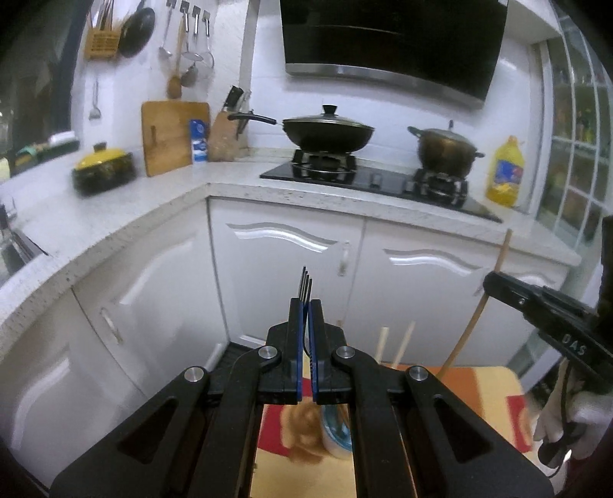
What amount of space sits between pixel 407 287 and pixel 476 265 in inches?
8.99

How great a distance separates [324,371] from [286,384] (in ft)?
0.05

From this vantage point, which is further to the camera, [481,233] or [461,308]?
[461,308]

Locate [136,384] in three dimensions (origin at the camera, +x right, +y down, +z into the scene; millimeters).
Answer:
(-407, 327, 400)

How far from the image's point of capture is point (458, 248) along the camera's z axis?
54.7 cm

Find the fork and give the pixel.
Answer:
[305, 284]

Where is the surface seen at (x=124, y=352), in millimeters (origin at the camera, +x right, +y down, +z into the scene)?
(-391, 223, 373)

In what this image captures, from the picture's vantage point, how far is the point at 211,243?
2.354 feet

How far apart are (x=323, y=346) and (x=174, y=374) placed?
0.71 m

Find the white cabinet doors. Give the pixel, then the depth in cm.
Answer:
[287, 249], 66.8 cm

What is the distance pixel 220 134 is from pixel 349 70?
2.004 ft

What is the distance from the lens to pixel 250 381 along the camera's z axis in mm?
65

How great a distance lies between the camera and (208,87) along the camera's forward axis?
2.793 ft

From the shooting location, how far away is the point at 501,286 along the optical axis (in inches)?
5.08

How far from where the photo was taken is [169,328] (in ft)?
1.78

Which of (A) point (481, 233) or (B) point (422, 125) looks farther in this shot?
(B) point (422, 125)

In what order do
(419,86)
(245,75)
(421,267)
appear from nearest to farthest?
(421,267) < (419,86) < (245,75)

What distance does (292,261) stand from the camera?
2.246 ft

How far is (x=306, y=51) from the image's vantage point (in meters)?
0.72
